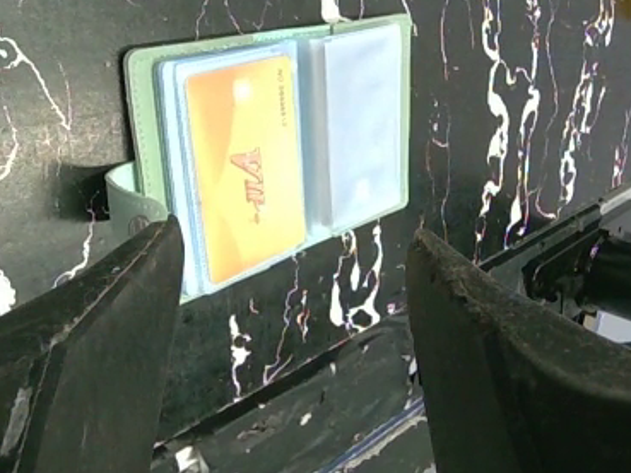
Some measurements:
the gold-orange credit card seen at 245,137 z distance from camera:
0.27 metres
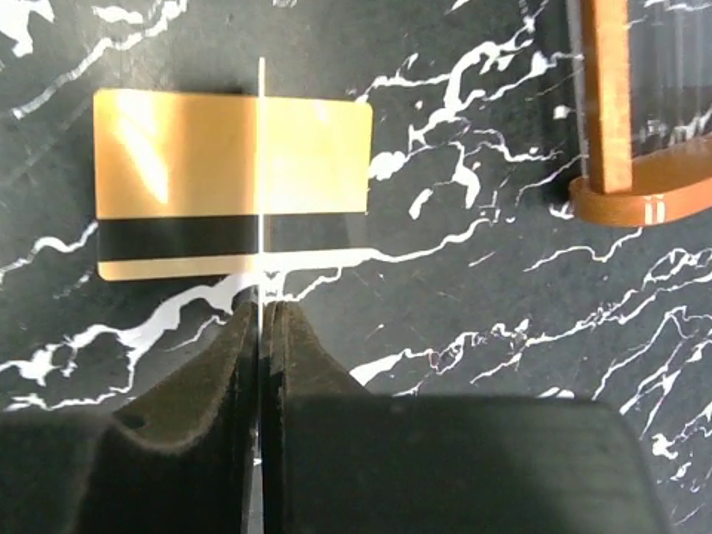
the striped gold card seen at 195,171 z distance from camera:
0.17 metres
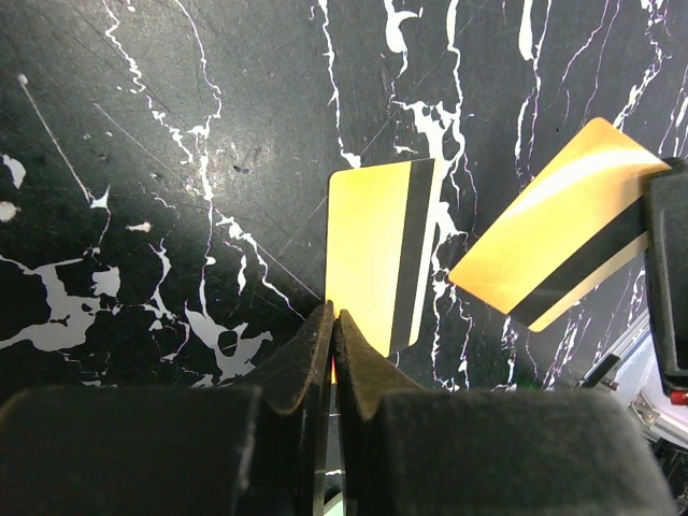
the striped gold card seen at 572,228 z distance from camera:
0.17 metres
